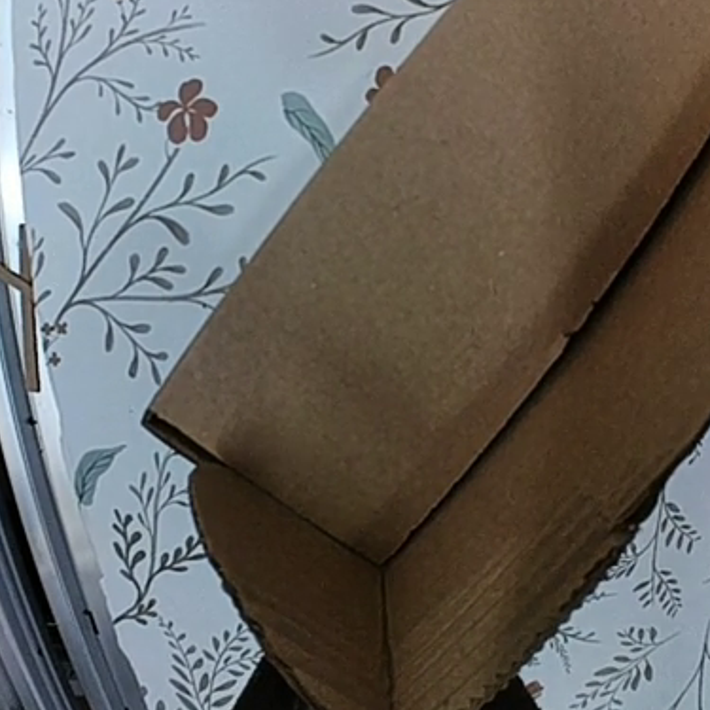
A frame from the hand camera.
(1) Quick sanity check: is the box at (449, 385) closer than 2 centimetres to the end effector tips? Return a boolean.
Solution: False
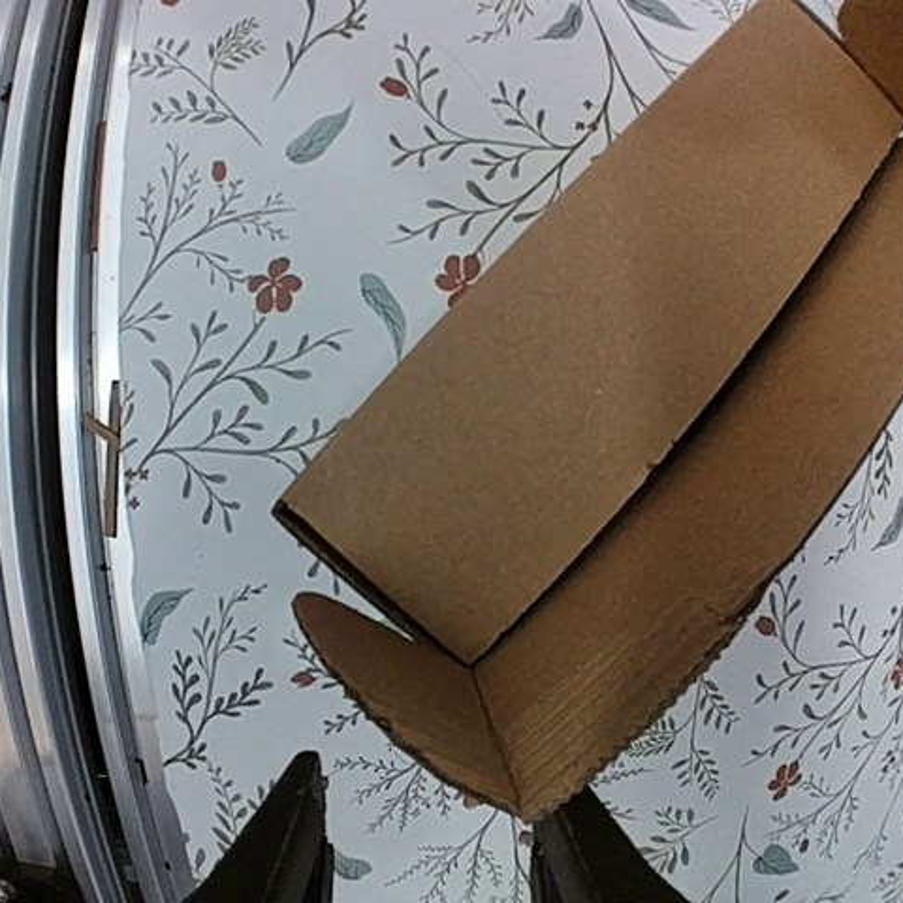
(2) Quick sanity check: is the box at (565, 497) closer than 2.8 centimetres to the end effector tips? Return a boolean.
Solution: False
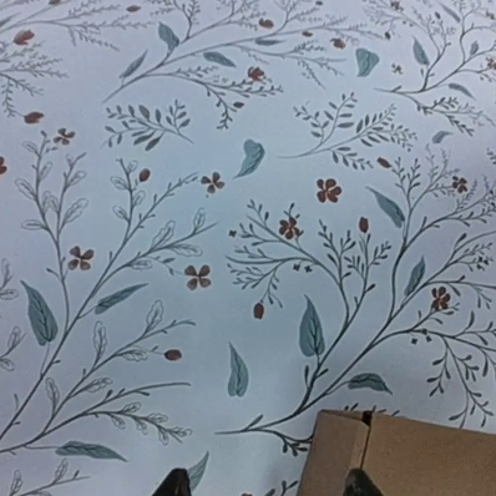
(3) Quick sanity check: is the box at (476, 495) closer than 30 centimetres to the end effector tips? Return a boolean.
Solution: True
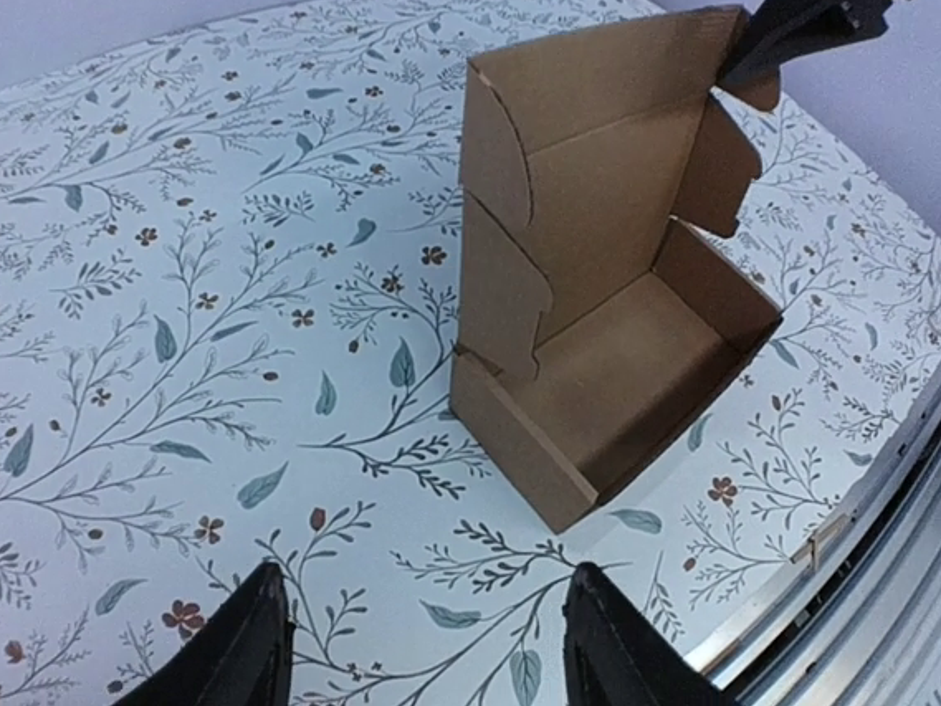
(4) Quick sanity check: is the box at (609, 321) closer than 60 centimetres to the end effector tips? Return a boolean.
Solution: True
